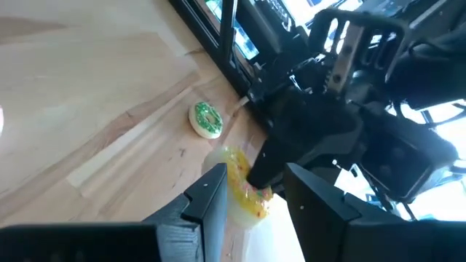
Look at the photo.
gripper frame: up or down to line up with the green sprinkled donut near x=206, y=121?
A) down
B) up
A
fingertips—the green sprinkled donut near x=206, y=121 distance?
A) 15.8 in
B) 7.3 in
B
